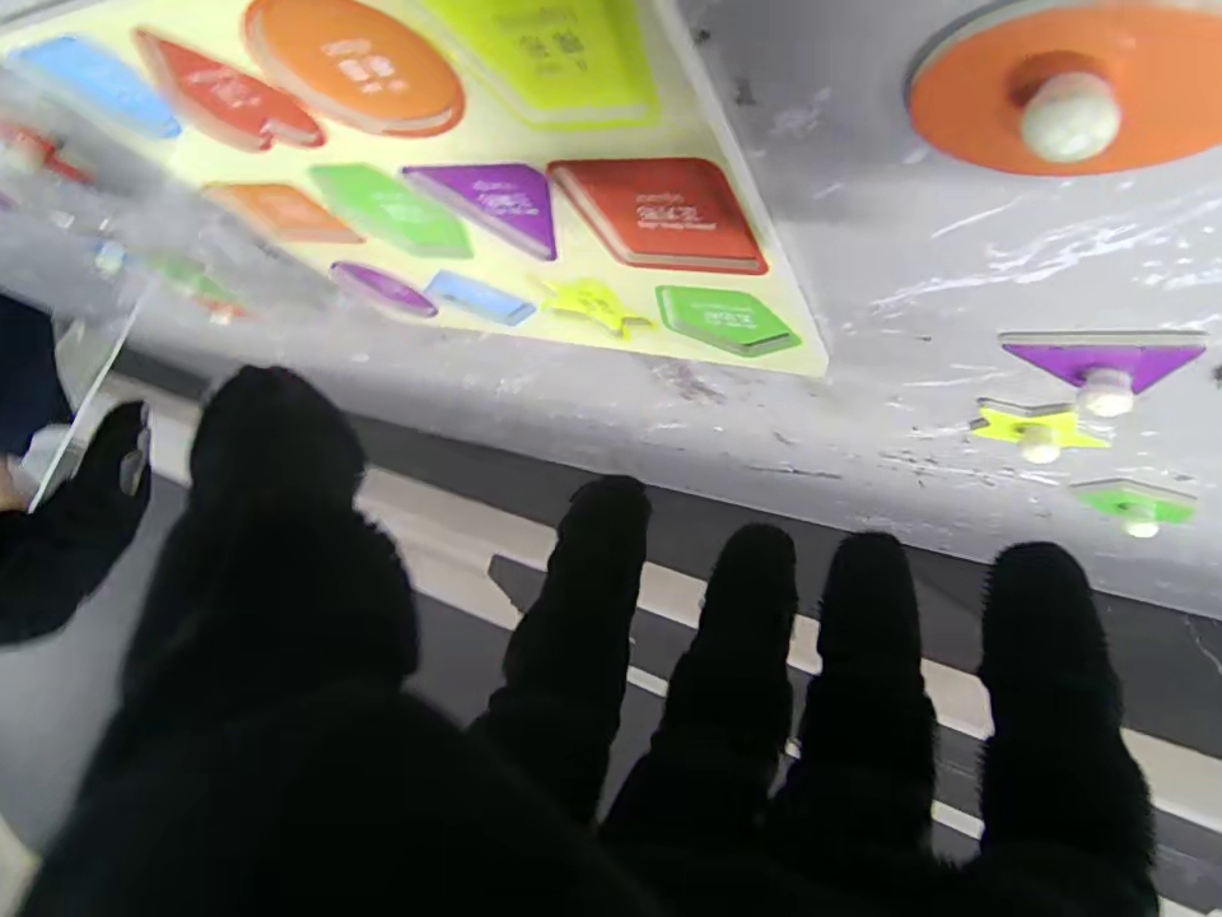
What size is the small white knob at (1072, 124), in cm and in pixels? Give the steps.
True size ≈ 1.3 cm
Endpoints: (1072, 73), (1072, 162)
Size in the image = 162 - 73 = 89 px
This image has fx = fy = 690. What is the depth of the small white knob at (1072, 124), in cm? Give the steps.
Distance = focal length * true size / size in the image = 690 * 1.3 / 89 = 10.1 cm
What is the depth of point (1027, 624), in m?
0.118
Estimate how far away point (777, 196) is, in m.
0.160
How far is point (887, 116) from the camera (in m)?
0.129
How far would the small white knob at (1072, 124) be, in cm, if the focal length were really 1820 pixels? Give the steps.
Distance = focal length * true size / size in the image = 1820 * 1.3 / 89 = 26.6 cm
